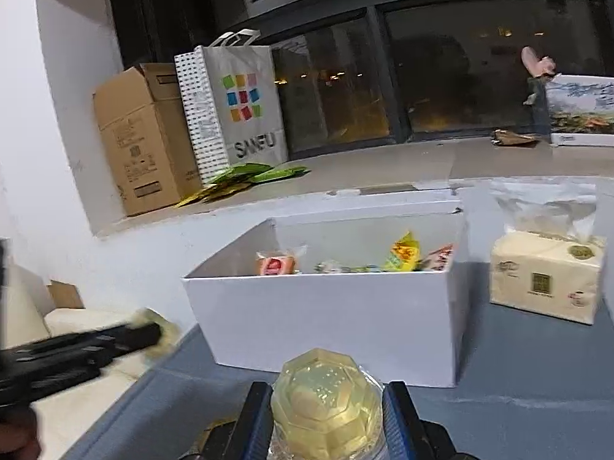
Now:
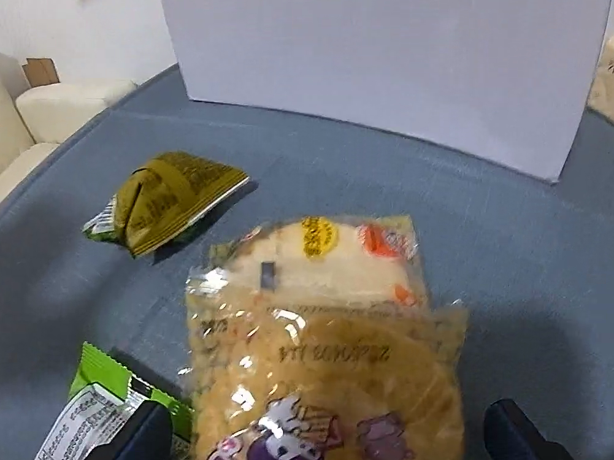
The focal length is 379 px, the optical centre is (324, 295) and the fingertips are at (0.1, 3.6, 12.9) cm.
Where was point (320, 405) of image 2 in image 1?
out of view
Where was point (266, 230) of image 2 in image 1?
[281, 459]
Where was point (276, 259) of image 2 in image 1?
out of view
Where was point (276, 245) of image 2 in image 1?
out of view
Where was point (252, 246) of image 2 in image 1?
out of view
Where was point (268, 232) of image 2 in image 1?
[283, 459]
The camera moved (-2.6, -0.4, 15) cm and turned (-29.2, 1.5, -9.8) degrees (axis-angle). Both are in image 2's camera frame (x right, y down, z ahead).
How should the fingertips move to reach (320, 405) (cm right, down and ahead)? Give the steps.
Same point in image 1: out of view, so can't triangulate
Depth ≈ 9.2 cm
Right of the camera = (x - centre x) * depth / focal length = (320 - 324) * 9.2 / 379 = -0.1 cm
Down from the camera = (y - centre y) * depth / focal length = (405 - 295) * 9.2 / 379 = 2.7 cm
Offset = (right, down, depth) - fingertips = (-0.1, 2.7, 9.2) - (0.1, 3.6, 12.9) = (-0.2, -0.9, -3.7) cm
Between the fingers? no
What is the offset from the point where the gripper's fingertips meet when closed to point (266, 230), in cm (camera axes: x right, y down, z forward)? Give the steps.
Same point in image 1: (281, 459)
Lens distortion: too large to triangulate
Depth ≈ 15.0 cm
Right of the camera = (x - centre x) * depth / focal length = (266 - 324) * 15.0 / 379 = -2.3 cm
Down from the camera = (y - centre y) * depth / focal length = (230 - 295) * 15.0 / 379 = -2.6 cm
Offset = (right, down, depth) - fingertips = (-2.3, -2.6, 15.0) - (0.1, 3.6, 12.9) = (-2.4, -6.2, 2.1) cm
Between the fingers? no
